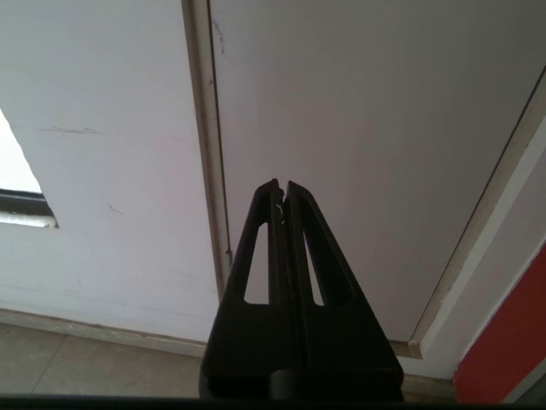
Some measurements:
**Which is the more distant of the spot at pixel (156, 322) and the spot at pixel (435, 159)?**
spot at pixel (156, 322)

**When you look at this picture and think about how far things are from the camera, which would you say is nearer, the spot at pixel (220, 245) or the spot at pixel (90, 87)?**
spot at pixel (90, 87)

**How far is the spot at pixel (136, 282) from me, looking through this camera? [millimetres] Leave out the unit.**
1006

